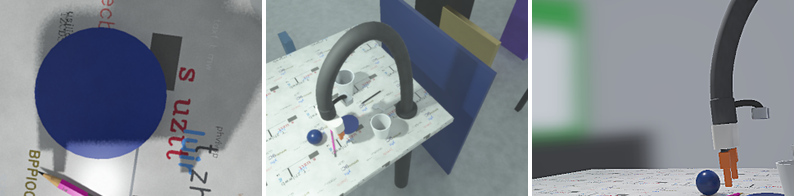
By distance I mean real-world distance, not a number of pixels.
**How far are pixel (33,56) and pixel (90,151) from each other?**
About 7.5 cm.

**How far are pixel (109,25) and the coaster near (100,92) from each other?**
About 4.5 cm.

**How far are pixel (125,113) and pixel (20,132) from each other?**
About 7.4 cm.

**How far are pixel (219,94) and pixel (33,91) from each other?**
About 12.5 cm.

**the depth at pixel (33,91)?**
It's about 15.4 cm away.

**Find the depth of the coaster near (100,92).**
That's 15.2 cm.

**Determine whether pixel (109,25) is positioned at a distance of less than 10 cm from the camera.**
No

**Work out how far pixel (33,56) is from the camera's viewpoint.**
Maybe 15.2 cm.

